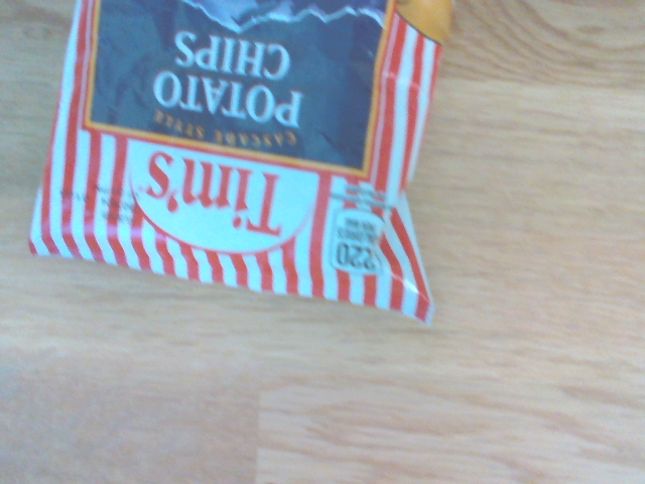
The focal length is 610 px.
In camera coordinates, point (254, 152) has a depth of 18.5 cm.
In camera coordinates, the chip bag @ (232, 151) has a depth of 18.6 cm.
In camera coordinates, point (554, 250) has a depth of 21.1 cm.
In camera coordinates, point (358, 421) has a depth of 20.7 cm.
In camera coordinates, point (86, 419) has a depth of 20.8 cm.
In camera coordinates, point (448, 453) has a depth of 20.6 cm.
